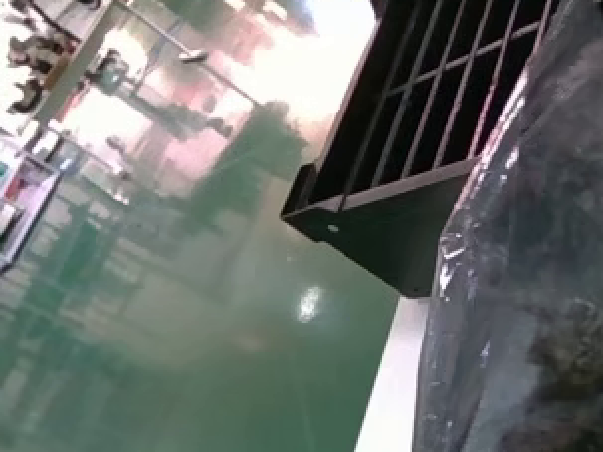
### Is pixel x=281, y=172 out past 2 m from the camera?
Yes

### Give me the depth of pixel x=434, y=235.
0.63 m

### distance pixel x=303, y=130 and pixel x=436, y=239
2.95 m

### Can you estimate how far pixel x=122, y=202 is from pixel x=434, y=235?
4.68 m

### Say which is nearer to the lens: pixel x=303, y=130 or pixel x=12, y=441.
Pixel x=303, y=130

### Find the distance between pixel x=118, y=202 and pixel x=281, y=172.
2.04 m

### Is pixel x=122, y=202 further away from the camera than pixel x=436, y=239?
Yes

